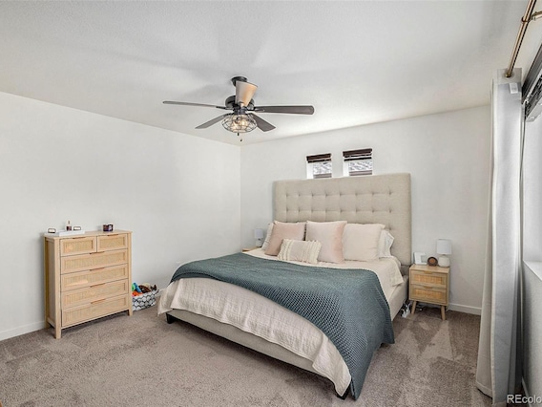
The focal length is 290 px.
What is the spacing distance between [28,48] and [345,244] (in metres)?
3.66

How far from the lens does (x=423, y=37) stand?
206 cm

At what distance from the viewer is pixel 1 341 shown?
2866 mm

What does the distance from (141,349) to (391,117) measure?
3974 millimetres

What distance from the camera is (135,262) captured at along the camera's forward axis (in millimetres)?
3996

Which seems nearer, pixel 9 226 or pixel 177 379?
pixel 177 379

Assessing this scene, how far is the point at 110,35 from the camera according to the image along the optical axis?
1.97m

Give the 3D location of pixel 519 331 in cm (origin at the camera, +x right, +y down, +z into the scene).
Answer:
(176, 90, 211)

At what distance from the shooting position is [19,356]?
8.47 feet

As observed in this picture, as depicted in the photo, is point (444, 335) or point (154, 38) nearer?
point (154, 38)

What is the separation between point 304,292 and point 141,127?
3327mm

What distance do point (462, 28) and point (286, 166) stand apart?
10.9 ft

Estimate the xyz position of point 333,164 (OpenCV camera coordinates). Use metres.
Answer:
(0.99, -0.61, 4.63)

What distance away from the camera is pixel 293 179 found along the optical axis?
501 centimetres

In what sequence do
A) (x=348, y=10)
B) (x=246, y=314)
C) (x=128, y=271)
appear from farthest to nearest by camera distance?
(x=128, y=271) > (x=246, y=314) > (x=348, y=10)

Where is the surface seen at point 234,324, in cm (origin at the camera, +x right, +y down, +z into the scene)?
(-33, 108, 258)

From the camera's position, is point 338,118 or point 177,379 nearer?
point 177,379

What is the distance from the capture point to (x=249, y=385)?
220cm

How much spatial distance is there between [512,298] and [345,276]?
3.89ft

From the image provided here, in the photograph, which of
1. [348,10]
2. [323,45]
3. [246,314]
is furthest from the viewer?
[246,314]

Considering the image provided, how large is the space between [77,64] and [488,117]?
4.28 meters

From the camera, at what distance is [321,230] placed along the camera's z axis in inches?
154

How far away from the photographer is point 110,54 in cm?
222
